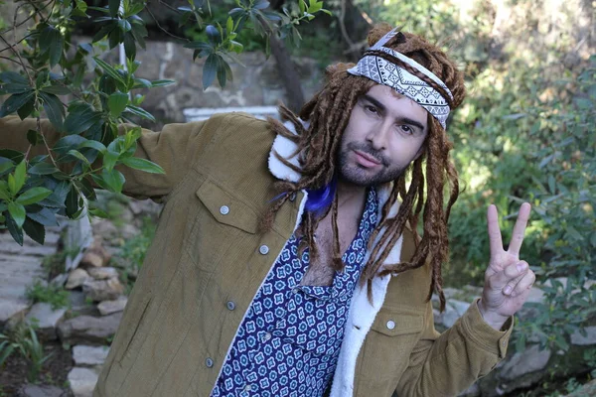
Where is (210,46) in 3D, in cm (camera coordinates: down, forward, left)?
(-39, 206, 22)

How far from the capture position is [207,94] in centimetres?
816

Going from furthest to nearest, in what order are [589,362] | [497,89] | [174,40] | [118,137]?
[174,40]
[497,89]
[589,362]
[118,137]

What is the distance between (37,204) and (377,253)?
3.76 feet

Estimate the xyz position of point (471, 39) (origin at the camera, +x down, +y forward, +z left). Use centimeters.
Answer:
(-130, 663, -141)

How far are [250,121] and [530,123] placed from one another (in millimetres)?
4142

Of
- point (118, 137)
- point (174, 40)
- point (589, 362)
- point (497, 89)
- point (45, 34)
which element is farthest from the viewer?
point (174, 40)

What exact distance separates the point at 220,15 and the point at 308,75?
1.14m

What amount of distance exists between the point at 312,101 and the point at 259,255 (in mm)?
494

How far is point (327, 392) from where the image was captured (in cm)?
250

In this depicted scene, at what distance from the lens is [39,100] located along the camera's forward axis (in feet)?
5.70

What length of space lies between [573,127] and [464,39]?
343 cm

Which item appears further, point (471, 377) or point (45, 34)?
point (471, 377)

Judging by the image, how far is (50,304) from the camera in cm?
472

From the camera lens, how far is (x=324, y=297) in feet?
7.49

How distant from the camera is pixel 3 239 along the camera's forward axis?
17.3ft

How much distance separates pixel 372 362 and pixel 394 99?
2.60 ft

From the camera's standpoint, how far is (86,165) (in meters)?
1.51

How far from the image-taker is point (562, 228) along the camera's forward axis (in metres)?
3.36

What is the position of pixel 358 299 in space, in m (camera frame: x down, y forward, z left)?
(0.29, 2.37, -0.17)

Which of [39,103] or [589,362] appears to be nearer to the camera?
[39,103]

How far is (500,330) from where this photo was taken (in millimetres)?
2279
